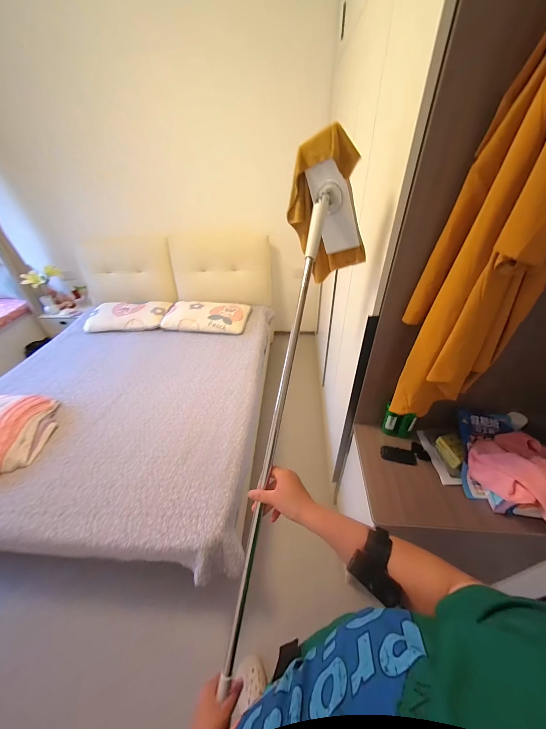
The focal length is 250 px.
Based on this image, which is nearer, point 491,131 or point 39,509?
point 491,131

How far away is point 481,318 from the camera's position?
0.542 metres

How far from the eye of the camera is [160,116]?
1.907 m

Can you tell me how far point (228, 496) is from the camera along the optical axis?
1096 mm

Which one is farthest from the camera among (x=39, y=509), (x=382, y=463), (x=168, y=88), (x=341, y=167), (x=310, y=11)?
(x=168, y=88)

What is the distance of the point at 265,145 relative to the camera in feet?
6.680

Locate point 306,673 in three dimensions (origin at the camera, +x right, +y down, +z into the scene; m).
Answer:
(0.034, 0.311, 0.256)

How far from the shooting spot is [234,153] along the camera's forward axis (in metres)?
2.049

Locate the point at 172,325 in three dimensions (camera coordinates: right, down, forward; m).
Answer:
(-0.832, -0.320, 2.100)

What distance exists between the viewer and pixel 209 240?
2.211 m

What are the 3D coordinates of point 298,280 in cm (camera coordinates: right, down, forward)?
(24.7, -81.4, 247.1)

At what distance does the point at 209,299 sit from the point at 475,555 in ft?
8.091

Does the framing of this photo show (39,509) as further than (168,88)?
No

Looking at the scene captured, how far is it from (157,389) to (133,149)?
184.5cm

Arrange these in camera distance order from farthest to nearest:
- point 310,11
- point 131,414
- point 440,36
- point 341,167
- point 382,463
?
point 310,11 → point 131,414 → point 382,463 → point 341,167 → point 440,36

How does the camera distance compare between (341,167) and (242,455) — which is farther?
(242,455)

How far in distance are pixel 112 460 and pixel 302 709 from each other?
1.317 meters

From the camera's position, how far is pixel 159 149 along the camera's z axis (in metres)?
1.975

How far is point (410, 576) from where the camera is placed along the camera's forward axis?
1.191 ft

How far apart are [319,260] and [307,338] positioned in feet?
6.245

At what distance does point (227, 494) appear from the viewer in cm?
110.5

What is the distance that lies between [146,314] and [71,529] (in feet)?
5.184

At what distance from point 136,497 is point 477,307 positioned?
136.3 cm
